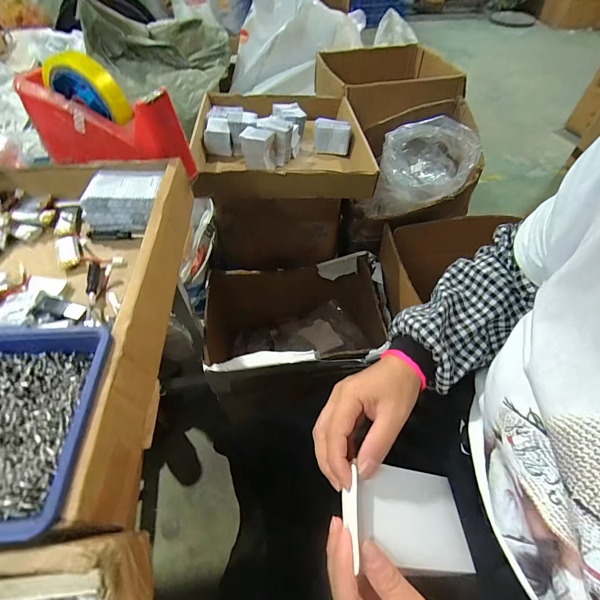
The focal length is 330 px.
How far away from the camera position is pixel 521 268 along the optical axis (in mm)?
305

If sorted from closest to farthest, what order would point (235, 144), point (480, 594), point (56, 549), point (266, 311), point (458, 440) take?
point (56, 549) < point (480, 594) < point (458, 440) < point (235, 144) < point (266, 311)

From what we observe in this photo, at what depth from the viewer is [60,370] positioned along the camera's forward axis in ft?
0.751

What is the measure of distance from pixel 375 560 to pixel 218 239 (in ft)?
2.409

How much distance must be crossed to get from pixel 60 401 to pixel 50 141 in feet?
1.196

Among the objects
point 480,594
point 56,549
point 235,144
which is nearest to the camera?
point 56,549

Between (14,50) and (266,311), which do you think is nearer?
(266,311)

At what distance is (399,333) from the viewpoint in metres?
0.340

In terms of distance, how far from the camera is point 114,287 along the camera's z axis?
32.5 cm

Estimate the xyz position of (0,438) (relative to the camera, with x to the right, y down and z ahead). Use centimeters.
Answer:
(-18.9, 8.7, 20.9)

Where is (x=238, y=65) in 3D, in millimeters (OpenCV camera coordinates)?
(-243, -920, 1307)

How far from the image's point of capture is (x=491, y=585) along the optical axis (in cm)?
24.6

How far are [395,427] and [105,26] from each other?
53.85 inches

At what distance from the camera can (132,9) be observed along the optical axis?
5.018 ft

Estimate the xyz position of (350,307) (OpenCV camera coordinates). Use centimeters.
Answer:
(12.7, 1.9, 84.1)

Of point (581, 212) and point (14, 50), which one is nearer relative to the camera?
point (581, 212)

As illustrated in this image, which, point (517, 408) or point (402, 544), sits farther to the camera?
point (402, 544)

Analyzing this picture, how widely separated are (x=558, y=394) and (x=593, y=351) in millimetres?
28

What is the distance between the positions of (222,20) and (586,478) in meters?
2.725

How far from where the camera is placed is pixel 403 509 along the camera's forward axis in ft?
0.888

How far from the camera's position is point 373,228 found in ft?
2.626

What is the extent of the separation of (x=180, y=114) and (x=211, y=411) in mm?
983

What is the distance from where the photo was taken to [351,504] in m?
0.257
